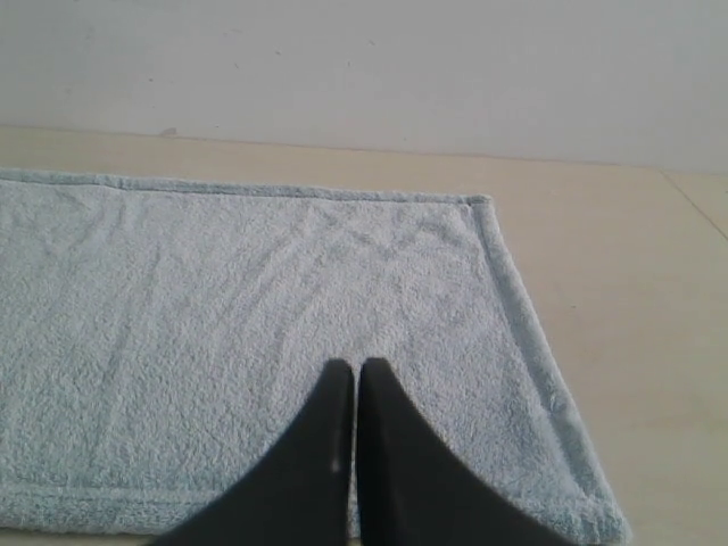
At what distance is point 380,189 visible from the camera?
1.927ft

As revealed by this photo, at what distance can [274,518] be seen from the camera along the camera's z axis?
63 mm

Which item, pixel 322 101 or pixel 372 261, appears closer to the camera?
pixel 372 261

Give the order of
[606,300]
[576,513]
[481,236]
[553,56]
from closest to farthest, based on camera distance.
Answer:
[576,513]
[606,300]
[481,236]
[553,56]

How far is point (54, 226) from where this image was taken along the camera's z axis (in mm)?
484

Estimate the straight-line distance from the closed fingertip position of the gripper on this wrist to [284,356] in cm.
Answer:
26.0

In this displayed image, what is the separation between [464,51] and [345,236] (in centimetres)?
25.8

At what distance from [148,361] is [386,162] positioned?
0.373 metres

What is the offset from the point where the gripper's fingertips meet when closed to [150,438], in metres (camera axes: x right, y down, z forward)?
(-0.117, 0.073, 0.193)

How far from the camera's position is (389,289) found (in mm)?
439

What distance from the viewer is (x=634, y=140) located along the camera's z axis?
0.666 meters

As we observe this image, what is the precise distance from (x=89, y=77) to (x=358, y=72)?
300 millimetres

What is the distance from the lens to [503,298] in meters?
0.439

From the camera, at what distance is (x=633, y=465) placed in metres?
0.320

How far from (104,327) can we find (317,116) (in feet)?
1.188

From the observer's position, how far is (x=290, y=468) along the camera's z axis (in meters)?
0.076

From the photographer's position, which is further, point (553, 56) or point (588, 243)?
point (553, 56)

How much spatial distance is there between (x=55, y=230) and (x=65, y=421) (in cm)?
21.7

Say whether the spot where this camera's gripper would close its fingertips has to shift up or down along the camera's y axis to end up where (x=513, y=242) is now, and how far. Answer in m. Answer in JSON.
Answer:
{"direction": "up", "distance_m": 0.038}

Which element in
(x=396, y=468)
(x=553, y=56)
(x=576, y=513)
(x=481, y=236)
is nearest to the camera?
(x=396, y=468)

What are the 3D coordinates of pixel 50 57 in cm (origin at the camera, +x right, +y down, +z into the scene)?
(-33.9, -20.9, 61.6)

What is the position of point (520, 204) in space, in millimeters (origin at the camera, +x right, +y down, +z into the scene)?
(163, -47, 581)

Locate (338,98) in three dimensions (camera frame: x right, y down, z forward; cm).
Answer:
(-2.7, -17.2, 64.0)

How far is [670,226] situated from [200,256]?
1.474 feet

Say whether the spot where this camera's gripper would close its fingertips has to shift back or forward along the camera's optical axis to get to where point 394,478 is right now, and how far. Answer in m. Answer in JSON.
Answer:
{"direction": "back", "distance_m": 0.047}

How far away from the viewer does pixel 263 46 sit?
605 mm
